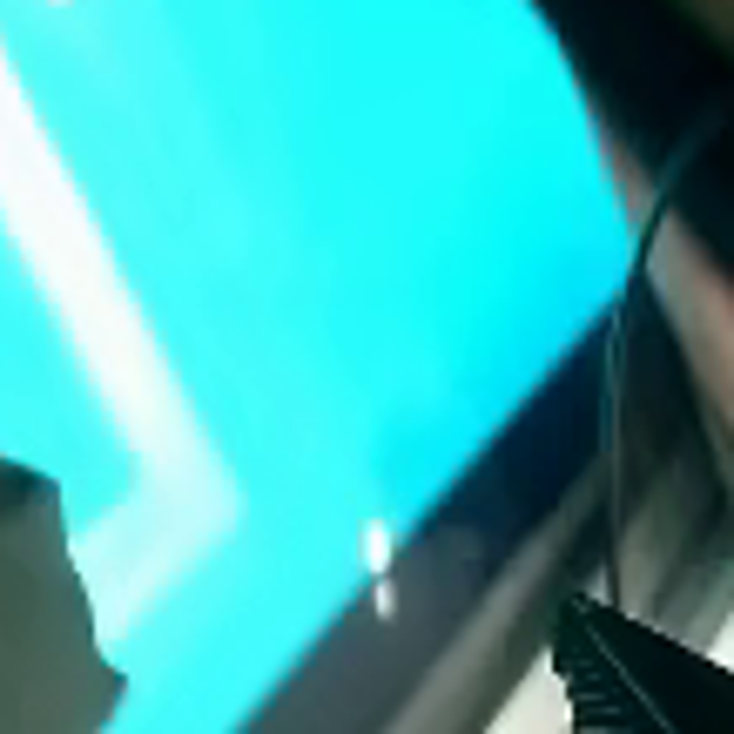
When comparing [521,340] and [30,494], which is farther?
[521,340]

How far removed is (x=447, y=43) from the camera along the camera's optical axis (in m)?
0.522

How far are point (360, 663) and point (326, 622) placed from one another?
0.68 inches

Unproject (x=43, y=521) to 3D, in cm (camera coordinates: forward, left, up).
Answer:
(36.5, 7.4, -3.5)

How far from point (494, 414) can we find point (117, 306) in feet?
0.513

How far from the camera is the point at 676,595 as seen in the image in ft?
1.891

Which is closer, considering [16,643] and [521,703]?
[16,643]

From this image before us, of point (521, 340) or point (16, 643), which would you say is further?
point (521, 340)

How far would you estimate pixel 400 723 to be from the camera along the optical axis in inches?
17.80

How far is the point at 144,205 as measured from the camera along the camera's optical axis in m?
0.410

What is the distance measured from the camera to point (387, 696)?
17.68 inches

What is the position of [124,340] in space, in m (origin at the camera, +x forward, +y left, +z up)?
(0.396, 0.060, 0.007)

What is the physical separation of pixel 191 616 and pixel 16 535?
57 millimetres

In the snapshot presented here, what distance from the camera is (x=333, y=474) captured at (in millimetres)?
447

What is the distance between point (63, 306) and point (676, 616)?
0.917 ft

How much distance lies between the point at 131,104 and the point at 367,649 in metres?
0.161

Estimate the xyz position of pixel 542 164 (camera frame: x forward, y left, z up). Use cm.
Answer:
(55.3, -5.8, 6.8)

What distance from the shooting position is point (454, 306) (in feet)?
1.654

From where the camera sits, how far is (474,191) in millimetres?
521

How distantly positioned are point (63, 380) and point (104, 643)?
2.46 inches

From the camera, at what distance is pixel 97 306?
0.391 meters
